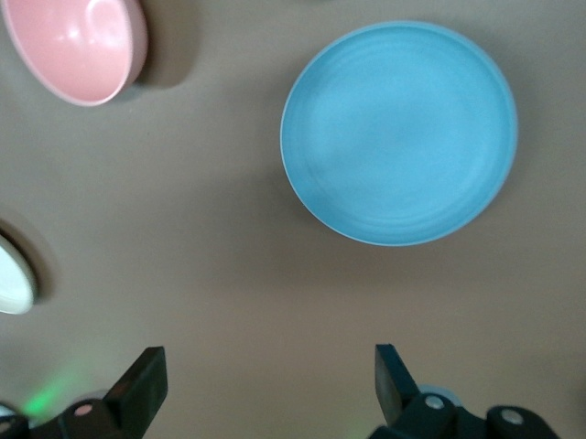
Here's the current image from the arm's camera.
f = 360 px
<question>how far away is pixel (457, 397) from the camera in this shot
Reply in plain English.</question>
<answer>45.9 centimeters or so.</answer>
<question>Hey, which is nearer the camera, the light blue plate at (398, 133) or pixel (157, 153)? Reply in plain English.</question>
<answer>I'd say the light blue plate at (398, 133).</answer>
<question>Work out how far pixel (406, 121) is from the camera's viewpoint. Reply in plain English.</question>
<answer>Looks like 32.1 centimeters.</answer>
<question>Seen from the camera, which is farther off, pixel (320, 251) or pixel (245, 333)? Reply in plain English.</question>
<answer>pixel (245, 333)</answer>
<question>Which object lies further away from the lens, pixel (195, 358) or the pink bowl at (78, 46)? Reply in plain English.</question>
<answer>Pixel (195, 358), I'd say.</answer>
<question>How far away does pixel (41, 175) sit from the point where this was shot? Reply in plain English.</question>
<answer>I'd estimate 49.8 centimeters.</answer>
